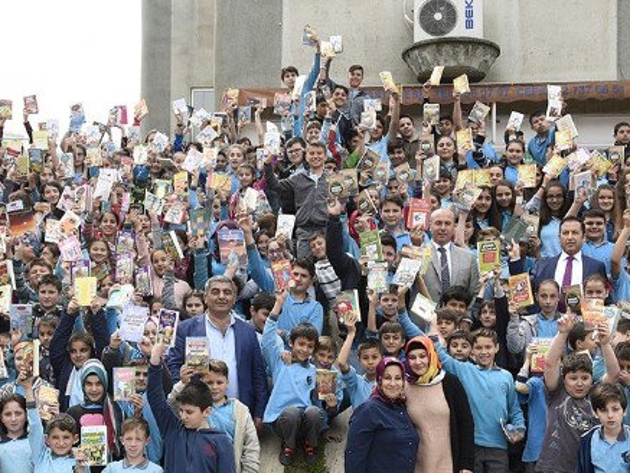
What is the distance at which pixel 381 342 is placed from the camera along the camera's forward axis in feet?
24.8

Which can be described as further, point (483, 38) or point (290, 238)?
point (483, 38)

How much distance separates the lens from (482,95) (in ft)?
49.8

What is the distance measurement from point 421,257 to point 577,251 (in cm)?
156

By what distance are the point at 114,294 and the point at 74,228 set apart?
2225 millimetres

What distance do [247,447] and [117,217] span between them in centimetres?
407

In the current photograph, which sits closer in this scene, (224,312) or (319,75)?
(224,312)

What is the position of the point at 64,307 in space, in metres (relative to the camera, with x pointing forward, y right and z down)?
(8.50, -2.08, 0.59)

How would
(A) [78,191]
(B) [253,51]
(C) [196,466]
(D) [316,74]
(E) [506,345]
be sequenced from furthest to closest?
(B) [253,51] → (D) [316,74] → (A) [78,191] → (E) [506,345] → (C) [196,466]

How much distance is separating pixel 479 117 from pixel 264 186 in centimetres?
285

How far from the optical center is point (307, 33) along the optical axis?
43.3 ft

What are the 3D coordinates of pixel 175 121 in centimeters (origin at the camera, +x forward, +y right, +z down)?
(1385, -186, -151)

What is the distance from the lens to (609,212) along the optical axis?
1125 centimetres

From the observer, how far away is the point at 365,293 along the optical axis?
395 inches

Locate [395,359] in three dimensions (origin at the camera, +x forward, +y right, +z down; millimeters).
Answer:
(7271, 569, 871)

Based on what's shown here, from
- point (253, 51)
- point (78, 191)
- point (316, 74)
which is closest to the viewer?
point (78, 191)

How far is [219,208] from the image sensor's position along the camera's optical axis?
10.9 m

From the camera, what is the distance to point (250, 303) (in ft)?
30.0

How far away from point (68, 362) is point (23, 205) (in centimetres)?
372

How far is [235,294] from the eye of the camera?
8217 millimetres

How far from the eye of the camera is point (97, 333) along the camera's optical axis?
808 cm

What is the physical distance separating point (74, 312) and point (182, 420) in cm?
159
